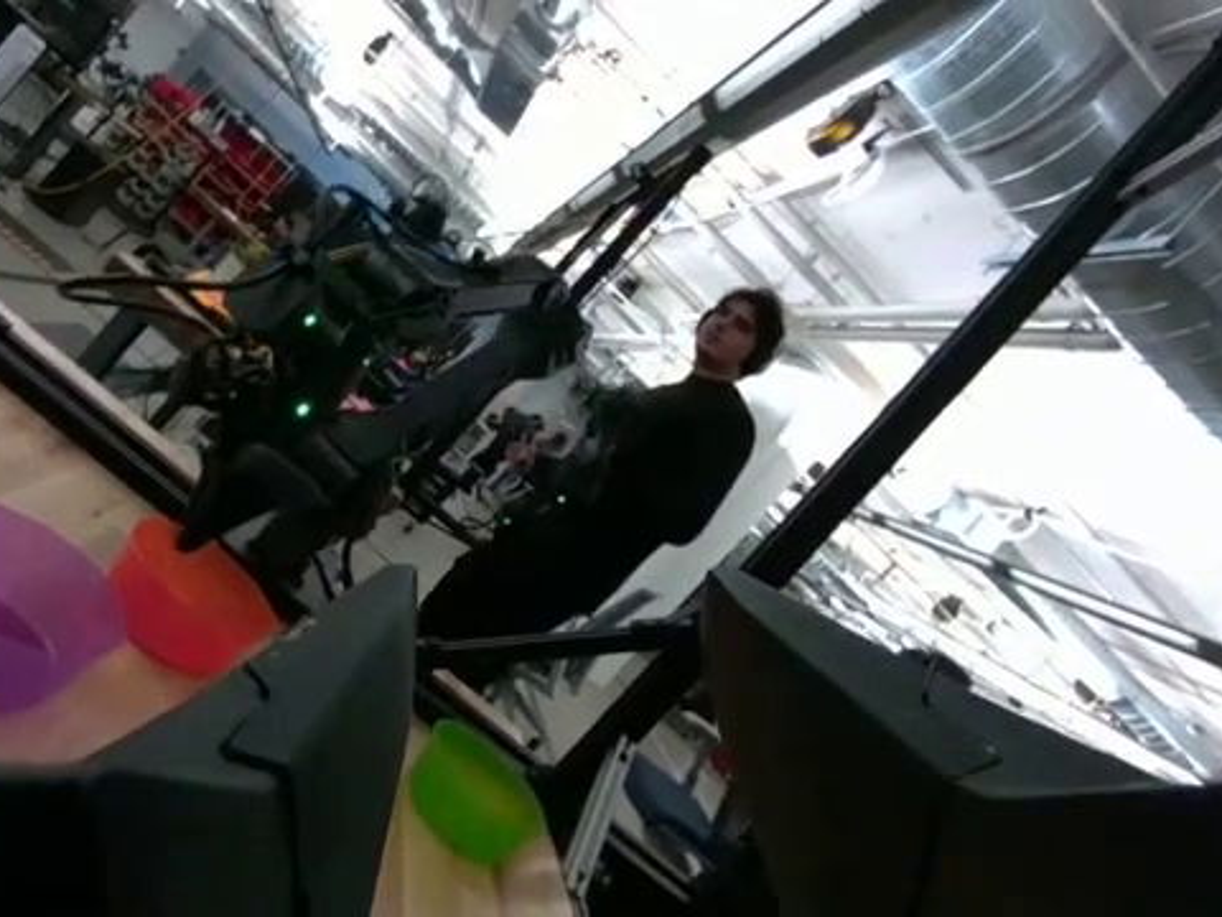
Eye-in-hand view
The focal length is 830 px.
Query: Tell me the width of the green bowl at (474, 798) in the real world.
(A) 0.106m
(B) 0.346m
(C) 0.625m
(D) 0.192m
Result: A
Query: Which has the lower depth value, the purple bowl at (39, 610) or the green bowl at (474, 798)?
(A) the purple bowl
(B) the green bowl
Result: A
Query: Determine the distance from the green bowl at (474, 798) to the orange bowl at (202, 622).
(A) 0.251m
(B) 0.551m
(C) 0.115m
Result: A
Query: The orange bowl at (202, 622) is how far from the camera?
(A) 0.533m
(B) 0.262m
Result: A
